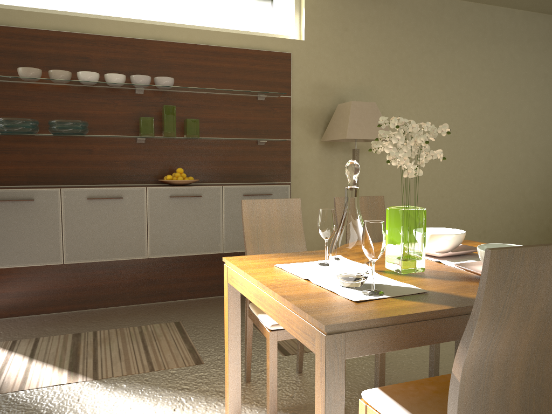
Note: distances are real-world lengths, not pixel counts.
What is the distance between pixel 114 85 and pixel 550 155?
5110 millimetres

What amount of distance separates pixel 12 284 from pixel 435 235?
3280 mm

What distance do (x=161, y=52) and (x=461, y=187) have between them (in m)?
3.52

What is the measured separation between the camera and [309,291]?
1570 millimetres

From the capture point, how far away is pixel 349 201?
1595 millimetres

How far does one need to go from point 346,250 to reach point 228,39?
3.25m

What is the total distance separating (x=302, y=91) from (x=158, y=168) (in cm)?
156

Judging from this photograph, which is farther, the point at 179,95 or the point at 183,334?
the point at 179,95

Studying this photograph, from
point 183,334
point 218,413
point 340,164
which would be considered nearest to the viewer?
point 218,413

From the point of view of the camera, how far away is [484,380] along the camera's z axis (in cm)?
119

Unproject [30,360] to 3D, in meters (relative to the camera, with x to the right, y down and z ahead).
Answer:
(-1.52, 0.95, 2.96)

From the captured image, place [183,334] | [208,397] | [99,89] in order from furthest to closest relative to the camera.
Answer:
[99,89]
[183,334]
[208,397]

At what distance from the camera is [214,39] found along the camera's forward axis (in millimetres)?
4244

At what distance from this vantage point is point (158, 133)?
4091 mm

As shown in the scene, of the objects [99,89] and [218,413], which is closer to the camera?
[218,413]

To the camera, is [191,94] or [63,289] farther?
[191,94]

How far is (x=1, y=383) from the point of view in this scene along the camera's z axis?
265 centimetres

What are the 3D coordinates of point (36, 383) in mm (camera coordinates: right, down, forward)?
(-1324, 975, 2648)

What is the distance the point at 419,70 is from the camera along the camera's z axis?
507cm

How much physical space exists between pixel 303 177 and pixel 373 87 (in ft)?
3.95

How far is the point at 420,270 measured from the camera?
1.85 metres

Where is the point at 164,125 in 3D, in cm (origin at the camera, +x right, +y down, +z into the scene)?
(-91, -67, 390)

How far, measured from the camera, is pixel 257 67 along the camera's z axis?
4370 mm
